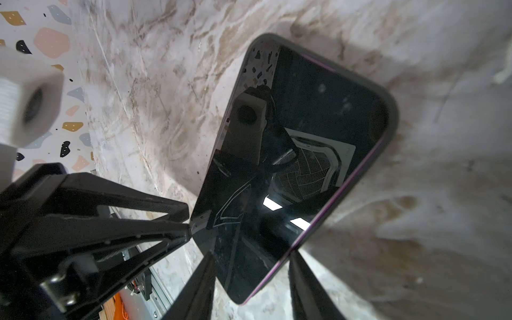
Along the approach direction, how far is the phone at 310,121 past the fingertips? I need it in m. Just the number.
0.017
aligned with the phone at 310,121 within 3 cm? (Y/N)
N
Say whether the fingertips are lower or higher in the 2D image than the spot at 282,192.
lower
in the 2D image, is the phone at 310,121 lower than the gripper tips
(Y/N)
N
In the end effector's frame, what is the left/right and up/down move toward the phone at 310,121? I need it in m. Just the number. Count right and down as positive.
[0.027, -0.065]
